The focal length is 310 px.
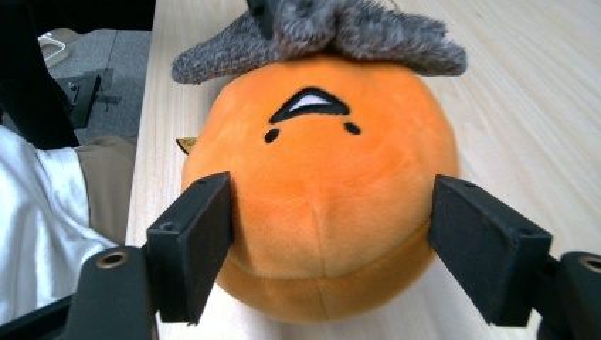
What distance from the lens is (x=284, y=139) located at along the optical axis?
96 millimetres

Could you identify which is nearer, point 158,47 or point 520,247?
point 520,247

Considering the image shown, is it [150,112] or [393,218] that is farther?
[150,112]

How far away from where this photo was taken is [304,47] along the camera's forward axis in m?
0.117

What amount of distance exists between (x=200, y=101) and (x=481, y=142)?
0.725ft

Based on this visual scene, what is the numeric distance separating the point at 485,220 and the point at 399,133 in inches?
1.49

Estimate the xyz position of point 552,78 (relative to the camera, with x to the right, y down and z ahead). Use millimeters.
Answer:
(221, -80, 268)

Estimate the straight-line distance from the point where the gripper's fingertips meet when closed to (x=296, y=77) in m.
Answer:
0.042

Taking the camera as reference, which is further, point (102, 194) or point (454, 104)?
point (102, 194)

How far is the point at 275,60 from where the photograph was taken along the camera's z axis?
0.136 metres

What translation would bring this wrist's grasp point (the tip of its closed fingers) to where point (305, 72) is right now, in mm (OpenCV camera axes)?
(-7, -43, 3)

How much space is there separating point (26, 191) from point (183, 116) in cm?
13.9

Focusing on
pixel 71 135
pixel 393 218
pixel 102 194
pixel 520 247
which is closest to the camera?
pixel 520 247

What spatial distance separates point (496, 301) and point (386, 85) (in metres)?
0.090

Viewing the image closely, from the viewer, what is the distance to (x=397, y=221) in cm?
9.0

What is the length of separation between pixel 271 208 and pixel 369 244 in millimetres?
29

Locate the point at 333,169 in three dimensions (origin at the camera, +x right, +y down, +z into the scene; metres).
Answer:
(0.010, 0.000, 0.090)

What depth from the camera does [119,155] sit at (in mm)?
307

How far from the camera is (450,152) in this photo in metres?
0.114

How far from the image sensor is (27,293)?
0.213m

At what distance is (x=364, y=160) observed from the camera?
0.091 m

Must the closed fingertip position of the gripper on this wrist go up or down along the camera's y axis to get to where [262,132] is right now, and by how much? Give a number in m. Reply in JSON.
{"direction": "up", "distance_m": 0.019}

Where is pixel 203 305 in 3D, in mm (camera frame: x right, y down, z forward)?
(-23, 32, 73)

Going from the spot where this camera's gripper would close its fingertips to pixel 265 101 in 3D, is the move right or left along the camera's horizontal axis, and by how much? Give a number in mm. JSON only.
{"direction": "left", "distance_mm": 21}

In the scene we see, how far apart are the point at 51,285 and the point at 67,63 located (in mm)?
1542

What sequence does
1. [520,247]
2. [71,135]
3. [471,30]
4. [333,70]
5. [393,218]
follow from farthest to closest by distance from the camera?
[71,135], [471,30], [333,70], [393,218], [520,247]

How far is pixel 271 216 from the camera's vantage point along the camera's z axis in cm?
8.8
